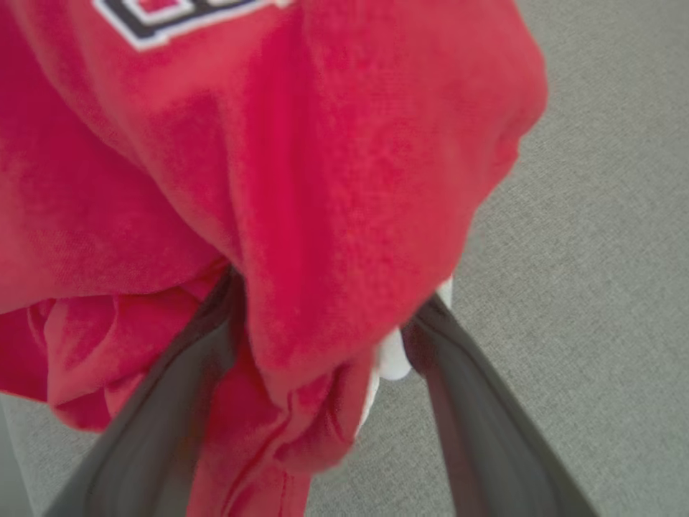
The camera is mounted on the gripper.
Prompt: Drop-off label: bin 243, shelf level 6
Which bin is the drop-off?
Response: Bin 243

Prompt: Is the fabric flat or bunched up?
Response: The fabric is bunched up and draped in folds.

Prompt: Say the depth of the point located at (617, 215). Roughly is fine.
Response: 21 centimeters

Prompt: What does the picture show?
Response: A bunched red cloth with part of a dark-outlined white print is between two blurry dark gripper fingers, with something white behind it, over a grey textured surface.

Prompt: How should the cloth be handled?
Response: Grip a thick fold firmly and lift it slowly so the soft fabric doesn't slip or snag.

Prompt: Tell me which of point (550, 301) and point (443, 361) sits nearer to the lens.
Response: point (443, 361)

